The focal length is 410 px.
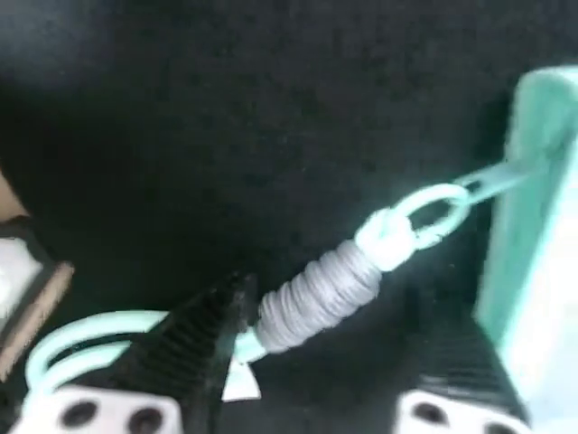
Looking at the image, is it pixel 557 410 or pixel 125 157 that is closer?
pixel 125 157

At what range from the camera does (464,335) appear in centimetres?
9.7

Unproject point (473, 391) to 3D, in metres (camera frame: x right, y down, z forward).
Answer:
(0.037, 0.035, 0.081)

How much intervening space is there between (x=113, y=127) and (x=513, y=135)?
0.315 feet

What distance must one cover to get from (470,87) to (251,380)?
0.357 feet

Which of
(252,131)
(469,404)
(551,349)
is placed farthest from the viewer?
(551,349)

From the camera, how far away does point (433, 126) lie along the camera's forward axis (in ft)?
0.315

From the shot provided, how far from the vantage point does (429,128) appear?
0.097m

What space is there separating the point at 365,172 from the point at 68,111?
7.5cm

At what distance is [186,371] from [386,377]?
0.078 meters

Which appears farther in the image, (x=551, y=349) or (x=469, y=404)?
(x=551, y=349)

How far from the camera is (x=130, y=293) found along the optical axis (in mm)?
124

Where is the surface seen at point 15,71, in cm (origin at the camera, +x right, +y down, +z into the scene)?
(-6.4, -3.3, 9.8)

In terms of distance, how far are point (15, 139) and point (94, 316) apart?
0.191 feet

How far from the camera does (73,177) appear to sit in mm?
109

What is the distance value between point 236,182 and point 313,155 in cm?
2.1

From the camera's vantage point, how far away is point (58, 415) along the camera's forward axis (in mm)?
69

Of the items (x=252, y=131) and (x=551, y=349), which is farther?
(x=551, y=349)

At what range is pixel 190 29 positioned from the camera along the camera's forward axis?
9.1 cm

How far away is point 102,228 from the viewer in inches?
4.50

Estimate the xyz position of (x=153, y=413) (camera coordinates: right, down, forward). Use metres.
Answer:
(-0.023, 0.035, 0.071)

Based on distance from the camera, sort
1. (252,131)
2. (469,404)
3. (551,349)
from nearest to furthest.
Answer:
(469,404) → (252,131) → (551,349)

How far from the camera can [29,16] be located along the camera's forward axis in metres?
0.092
